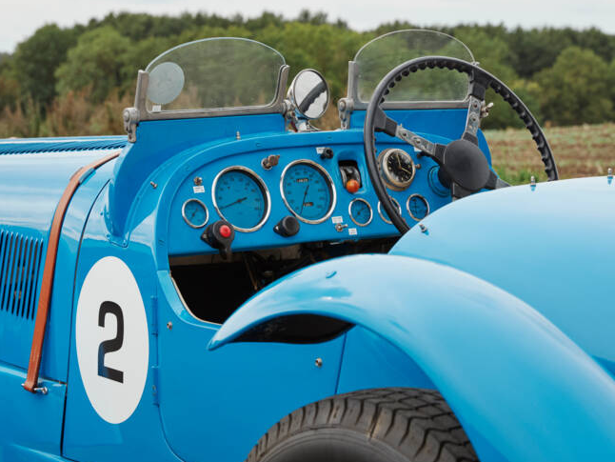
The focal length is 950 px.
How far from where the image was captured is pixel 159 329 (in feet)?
8.25

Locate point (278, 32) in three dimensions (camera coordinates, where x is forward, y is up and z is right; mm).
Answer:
(56244, 11848, -1738)

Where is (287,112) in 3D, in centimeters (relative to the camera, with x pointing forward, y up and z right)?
(335, 42, -7)

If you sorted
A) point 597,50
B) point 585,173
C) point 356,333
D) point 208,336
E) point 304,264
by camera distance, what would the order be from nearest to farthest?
point 356,333 < point 208,336 < point 304,264 < point 585,173 < point 597,50

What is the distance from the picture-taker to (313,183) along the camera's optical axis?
3.18m

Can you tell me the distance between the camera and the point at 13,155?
12.1ft

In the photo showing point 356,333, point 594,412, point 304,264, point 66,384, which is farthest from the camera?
point 304,264

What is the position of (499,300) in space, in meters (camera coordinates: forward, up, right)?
(1.75, -0.13, 0.35)

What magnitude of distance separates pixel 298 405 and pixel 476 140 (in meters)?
1.66

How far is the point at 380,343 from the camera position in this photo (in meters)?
1.96

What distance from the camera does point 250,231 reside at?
2.95m

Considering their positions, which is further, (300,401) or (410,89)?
(410,89)

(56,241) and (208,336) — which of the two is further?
(56,241)

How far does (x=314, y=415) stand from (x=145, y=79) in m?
1.41

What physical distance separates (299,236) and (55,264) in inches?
30.2

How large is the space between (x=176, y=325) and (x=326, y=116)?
177 centimetres

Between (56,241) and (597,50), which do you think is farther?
(597,50)

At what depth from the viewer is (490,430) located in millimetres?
1562

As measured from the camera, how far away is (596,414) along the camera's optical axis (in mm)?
1561

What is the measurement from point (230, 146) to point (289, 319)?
1007 millimetres

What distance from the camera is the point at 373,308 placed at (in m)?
1.77

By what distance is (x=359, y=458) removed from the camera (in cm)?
166

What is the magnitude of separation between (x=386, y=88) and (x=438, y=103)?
59 centimetres
